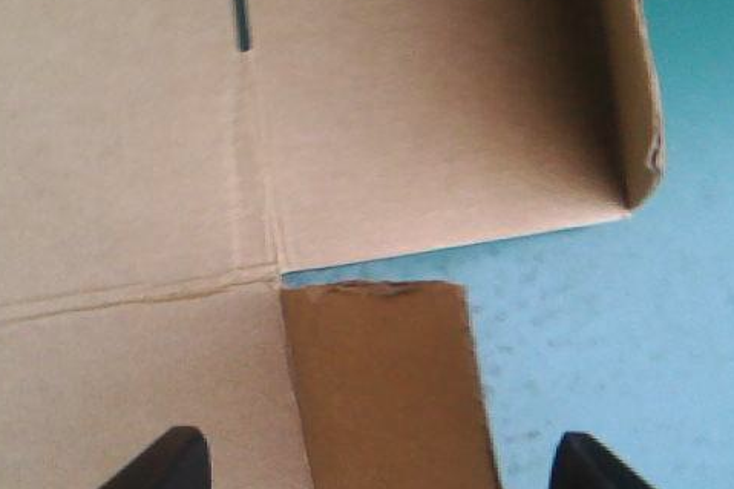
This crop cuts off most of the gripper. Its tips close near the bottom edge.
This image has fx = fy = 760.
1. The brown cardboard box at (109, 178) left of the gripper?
yes
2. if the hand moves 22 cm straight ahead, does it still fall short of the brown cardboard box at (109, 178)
no
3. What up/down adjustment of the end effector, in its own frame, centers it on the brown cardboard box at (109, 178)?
up by 2.9 cm
